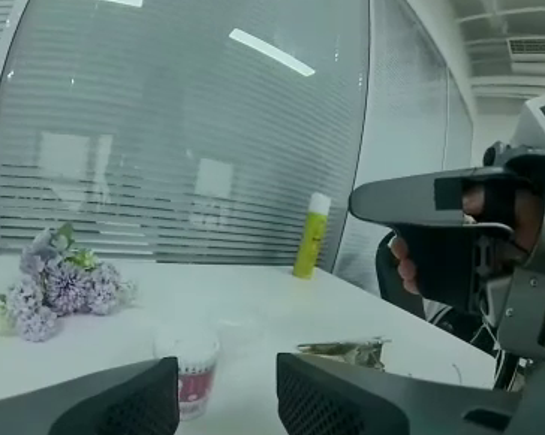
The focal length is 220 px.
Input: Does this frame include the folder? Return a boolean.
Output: False
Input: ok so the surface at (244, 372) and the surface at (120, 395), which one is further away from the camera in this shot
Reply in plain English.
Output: The surface at (244, 372) is deeper.
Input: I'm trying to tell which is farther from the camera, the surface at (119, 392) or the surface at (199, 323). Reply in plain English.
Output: That's the surface at (199, 323).
